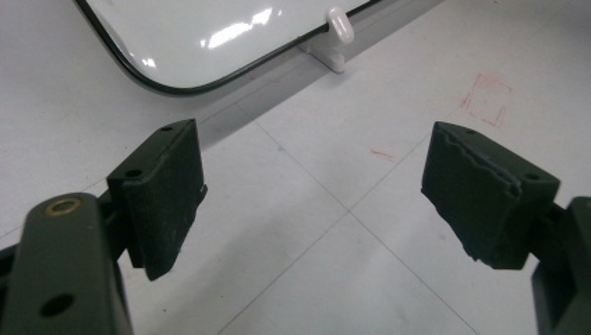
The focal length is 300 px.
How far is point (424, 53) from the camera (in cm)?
22.6
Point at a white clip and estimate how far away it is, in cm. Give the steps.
Pixel: (321, 45)
Edge pixels: (319, 61), (349, 22)
Apparent size = √((349 - 319)² + (61 - 22)²) = 49 px
Physical size ≈ 3.3 cm
Depth = focal length · physical size / apparent size = 300 · 3.3 / 49 = 20.2 cm
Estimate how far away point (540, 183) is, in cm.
6.8
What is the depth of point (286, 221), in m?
0.15
